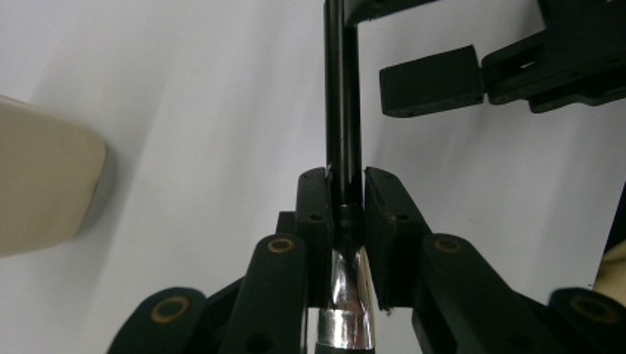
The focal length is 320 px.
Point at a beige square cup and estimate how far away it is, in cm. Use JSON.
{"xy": [45, 183], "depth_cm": 16.7}
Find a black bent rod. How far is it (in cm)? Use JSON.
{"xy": [343, 95], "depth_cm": 8.9}
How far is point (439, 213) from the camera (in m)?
0.189
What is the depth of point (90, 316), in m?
0.208
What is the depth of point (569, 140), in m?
0.184
